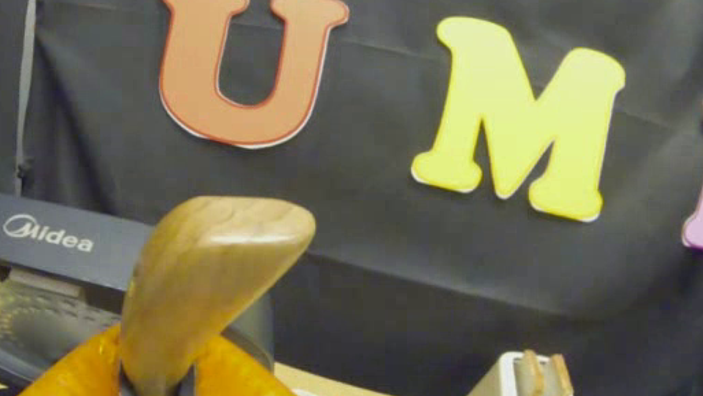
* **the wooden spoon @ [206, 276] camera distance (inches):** 3.3
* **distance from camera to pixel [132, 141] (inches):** 27.6
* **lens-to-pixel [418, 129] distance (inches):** 28.2
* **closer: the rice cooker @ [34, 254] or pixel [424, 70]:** rice cooker @ [34, 254]
